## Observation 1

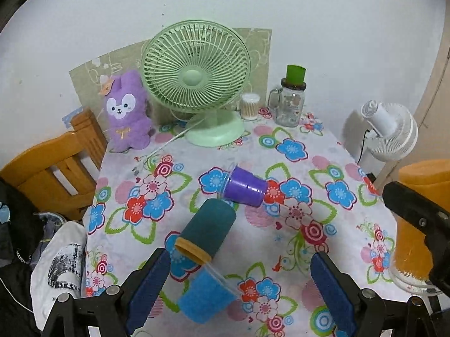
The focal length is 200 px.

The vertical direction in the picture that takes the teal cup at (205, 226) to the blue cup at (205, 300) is down.
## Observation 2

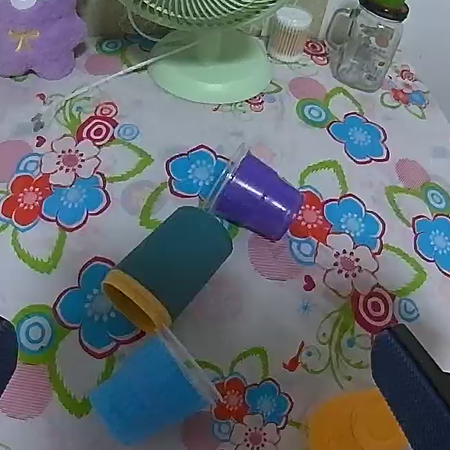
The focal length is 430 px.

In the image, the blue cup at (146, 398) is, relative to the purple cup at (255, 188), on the left.
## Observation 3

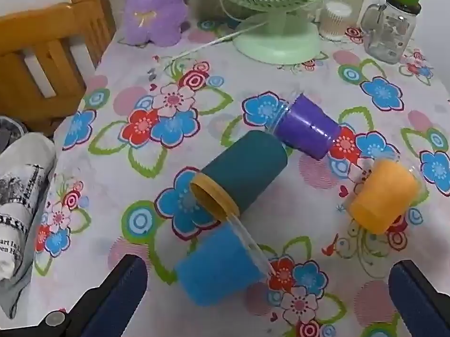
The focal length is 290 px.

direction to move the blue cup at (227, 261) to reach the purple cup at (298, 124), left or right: right
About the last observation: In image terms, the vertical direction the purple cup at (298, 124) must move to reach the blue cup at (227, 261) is down.
